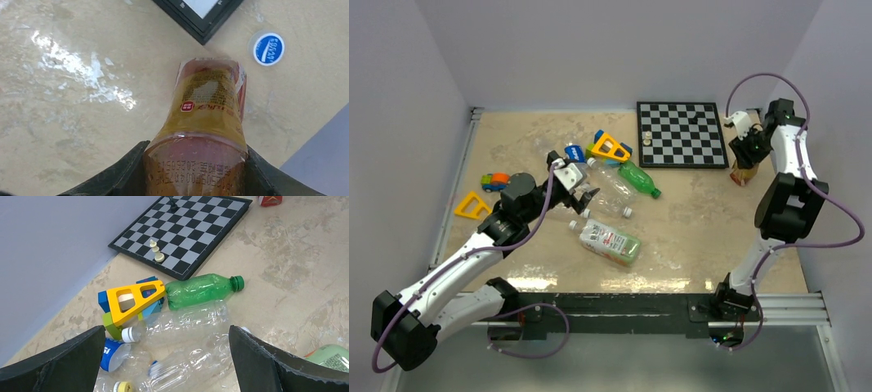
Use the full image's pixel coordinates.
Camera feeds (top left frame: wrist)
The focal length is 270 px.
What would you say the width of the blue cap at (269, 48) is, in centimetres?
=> about 2.8 cm
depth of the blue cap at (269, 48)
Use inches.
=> about 9.2 in
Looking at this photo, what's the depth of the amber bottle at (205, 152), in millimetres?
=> about 116 mm
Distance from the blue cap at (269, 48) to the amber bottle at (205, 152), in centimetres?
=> about 15.2 cm
